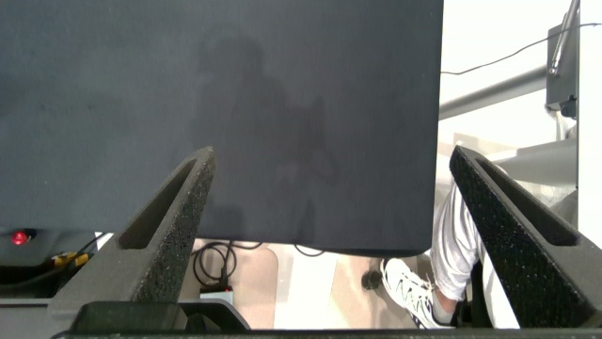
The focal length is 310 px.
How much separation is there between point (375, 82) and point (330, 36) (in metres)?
0.073

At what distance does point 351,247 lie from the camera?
33.0 centimetres

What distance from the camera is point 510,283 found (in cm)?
8.8

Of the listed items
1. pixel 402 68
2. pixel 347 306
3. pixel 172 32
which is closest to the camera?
pixel 172 32

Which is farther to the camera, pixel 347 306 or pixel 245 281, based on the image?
pixel 347 306

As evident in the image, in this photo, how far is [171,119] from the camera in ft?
0.929

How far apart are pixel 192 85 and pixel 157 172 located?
8.9 cm

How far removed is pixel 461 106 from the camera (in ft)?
3.066

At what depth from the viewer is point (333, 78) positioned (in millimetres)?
337

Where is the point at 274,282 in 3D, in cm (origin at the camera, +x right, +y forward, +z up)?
(-11.0, 107.8, -39.9)

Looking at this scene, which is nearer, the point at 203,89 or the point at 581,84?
the point at 203,89

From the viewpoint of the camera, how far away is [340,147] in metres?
0.334

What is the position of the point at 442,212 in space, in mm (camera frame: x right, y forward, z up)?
(407, 902, -126)

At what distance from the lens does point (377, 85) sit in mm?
353

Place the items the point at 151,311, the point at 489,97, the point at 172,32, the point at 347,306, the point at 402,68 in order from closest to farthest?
the point at 151,311
the point at 172,32
the point at 402,68
the point at 489,97
the point at 347,306

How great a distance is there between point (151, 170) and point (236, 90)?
11.0cm

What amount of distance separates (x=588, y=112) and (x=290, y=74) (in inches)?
21.51

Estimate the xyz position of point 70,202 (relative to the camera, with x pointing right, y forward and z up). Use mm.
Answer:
(-197, 254, -28)

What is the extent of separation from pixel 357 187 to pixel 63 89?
0.289m

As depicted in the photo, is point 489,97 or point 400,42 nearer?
point 400,42

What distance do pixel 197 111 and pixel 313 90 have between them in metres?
0.122

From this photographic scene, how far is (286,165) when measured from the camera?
1.030ft

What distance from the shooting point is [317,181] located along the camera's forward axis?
0.323 meters
